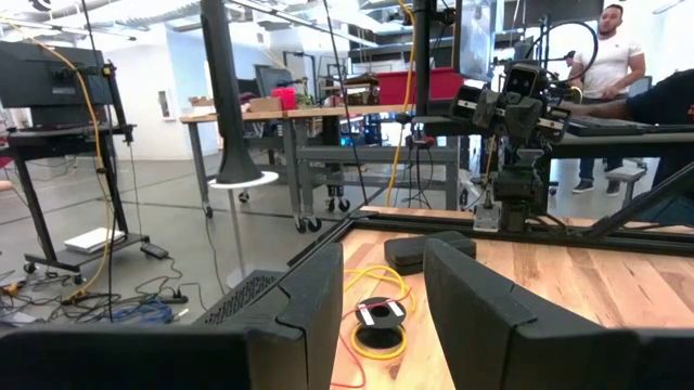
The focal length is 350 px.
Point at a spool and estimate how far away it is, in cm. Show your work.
Position in the image: (380, 330)
Edges: (381, 297), (381, 349)
Apparent span = 349 - 297 = 52 px
Actual span ≈ 6.8 cm
Depth = focal length × actual span / apparent span = 350 × 6.8 / 52 = 45.8 cm
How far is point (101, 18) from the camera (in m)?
5.062
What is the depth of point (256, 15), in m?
5.199
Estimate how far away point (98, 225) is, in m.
2.871
